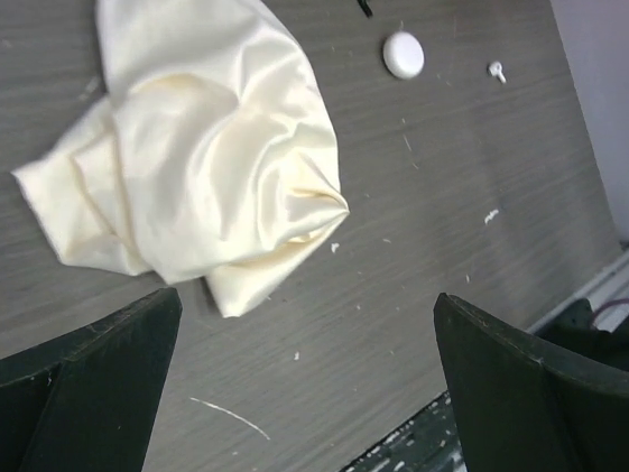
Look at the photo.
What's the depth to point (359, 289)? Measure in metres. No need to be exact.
roughly 0.43 metres
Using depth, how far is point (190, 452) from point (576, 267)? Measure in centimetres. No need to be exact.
roughly 57 centimetres
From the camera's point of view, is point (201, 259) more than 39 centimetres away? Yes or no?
no
